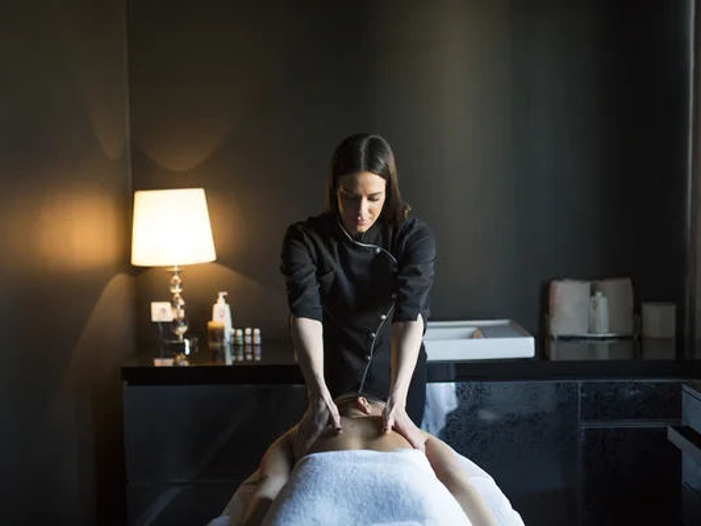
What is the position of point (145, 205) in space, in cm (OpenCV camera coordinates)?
(-75, -21, 307)

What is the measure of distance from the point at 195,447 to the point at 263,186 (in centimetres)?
108

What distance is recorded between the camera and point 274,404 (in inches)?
113

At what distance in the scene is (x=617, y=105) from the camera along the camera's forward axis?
3295 millimetres

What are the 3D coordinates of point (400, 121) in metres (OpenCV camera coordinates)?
(0.20, -0.56, 3.34)

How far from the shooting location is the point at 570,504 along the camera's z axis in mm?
2832

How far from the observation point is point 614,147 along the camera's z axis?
3309 mm

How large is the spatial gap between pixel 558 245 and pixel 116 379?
1800 millimetres

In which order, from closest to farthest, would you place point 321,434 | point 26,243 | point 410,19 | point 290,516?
point 290,516, point 321,434, point 26,243, point 410,19

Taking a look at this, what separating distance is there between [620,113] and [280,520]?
2382 mm

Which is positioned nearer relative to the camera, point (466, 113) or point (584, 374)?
point (584, 374)

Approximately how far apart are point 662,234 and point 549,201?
0.47 meters

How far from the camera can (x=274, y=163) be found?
338 cm

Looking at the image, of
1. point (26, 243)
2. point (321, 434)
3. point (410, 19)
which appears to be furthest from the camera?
point (410, 19)

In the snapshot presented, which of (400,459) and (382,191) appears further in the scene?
(382,191)

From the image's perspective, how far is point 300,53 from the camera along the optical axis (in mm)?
3329

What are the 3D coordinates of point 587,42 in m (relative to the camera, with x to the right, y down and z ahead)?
(0.93, -0.86, 3.28)

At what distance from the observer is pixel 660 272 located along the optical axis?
11.0 ft

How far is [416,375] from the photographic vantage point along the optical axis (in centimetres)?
247

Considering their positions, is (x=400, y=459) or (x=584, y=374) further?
(x=584, y=374)

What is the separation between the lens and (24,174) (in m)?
2.49

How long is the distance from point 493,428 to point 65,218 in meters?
1.58

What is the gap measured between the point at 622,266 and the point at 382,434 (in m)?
1.77
